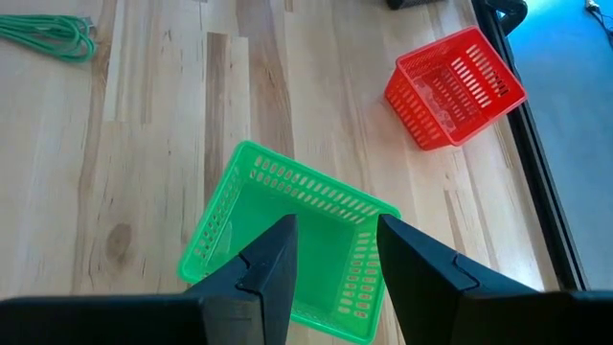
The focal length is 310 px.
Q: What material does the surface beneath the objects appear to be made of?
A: Wood
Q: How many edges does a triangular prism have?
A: Nine edges
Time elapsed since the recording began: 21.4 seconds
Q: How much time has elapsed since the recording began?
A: The time elapsed since the recording began is 21.4 seconds.
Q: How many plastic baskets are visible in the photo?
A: Two baskets
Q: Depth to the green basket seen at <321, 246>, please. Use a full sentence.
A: The camera is separated from the green basket seen at <321, 246> by 30 cm.
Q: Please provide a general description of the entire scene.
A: The view looks down on a light wooden surface holding a green basket and a smaller red basket, with a coiled green cable near the upper left corner. Dark gripper fingers extend into the view from the bottom edge. A dark rail and a blue-grey area are visible along the right side.
